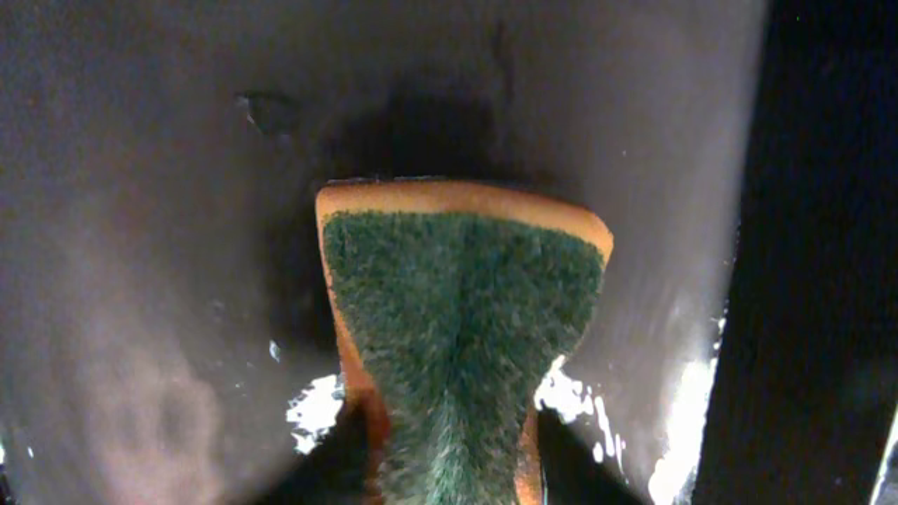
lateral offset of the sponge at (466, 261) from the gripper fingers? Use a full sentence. I need to move sideways to line up with the sponge at (466, 261), and the move is 0.3cm right.
